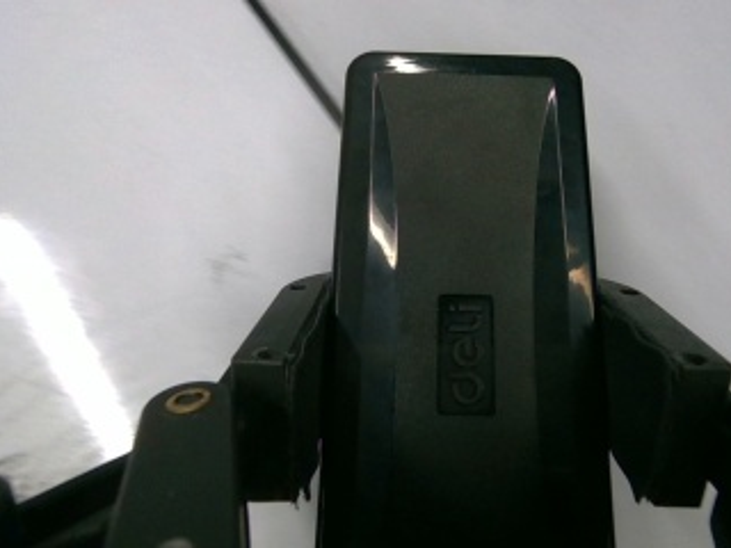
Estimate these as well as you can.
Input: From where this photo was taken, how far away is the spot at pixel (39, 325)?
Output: approx. 122 mm
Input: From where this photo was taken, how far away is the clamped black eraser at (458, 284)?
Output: approx. 82 mm
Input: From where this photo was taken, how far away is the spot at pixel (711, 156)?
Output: approx. 138 mm
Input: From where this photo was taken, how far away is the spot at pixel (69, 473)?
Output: approx. 114 mm
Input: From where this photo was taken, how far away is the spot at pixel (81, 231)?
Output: approx. 128 mm
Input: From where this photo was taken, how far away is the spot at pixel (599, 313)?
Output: approx. 81 mm
